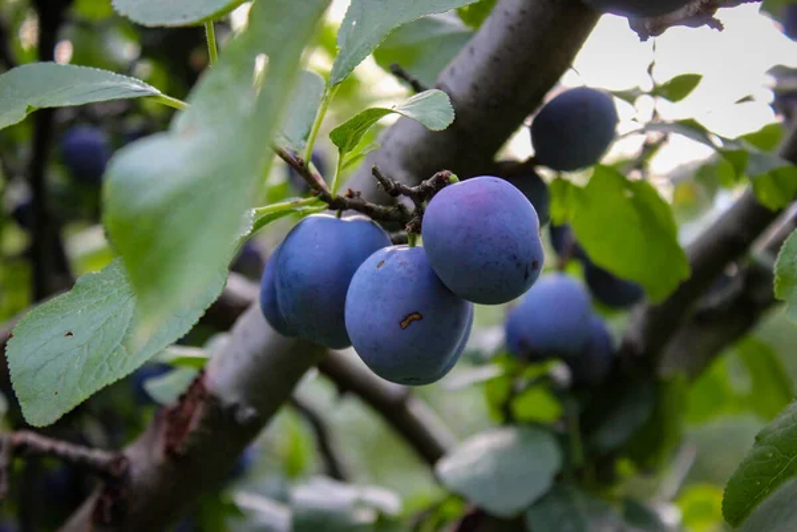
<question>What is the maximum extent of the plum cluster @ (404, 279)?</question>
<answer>80 mm</answer>
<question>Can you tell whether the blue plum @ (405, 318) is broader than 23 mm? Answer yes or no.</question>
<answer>yes</answer>
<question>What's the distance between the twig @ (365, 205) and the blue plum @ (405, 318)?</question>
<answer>48 mm</answer>
